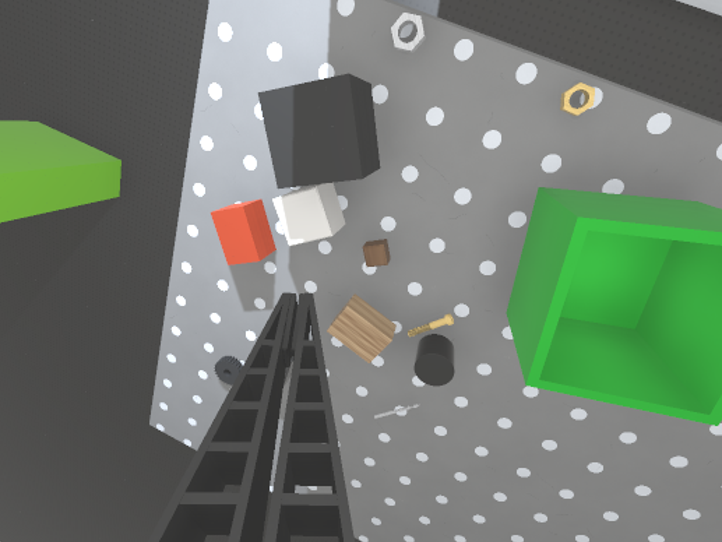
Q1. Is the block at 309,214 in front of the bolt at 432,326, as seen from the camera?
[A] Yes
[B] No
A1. A

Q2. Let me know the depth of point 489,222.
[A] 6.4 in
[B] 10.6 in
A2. B

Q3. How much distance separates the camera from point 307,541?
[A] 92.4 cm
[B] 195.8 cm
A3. B

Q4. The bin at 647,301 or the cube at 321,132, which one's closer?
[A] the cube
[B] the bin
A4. A

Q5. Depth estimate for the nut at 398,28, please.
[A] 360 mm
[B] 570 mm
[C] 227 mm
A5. C

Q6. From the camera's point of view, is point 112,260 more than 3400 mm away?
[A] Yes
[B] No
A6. B

